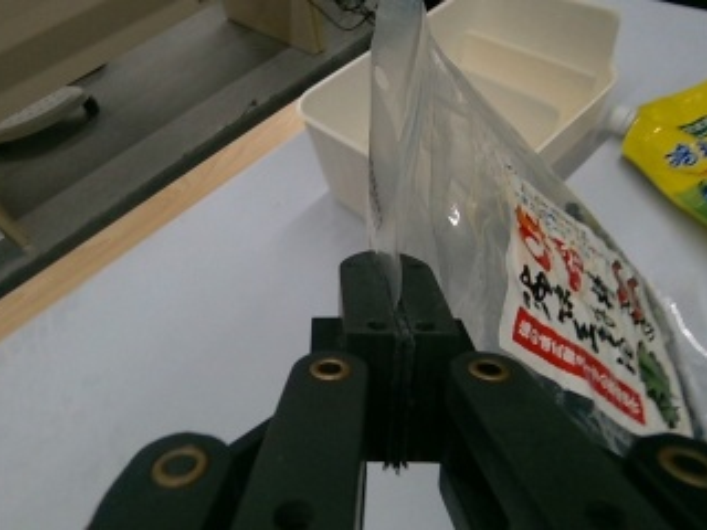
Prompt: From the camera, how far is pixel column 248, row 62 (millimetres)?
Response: 1727

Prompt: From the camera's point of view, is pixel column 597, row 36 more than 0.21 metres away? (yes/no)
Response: Yes

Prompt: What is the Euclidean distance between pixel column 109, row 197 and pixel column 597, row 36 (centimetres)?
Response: 136.0

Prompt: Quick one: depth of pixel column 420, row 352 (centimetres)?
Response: 7.9

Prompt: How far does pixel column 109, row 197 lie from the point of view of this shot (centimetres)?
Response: 138.6

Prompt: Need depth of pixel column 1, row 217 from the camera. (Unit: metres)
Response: 1.236

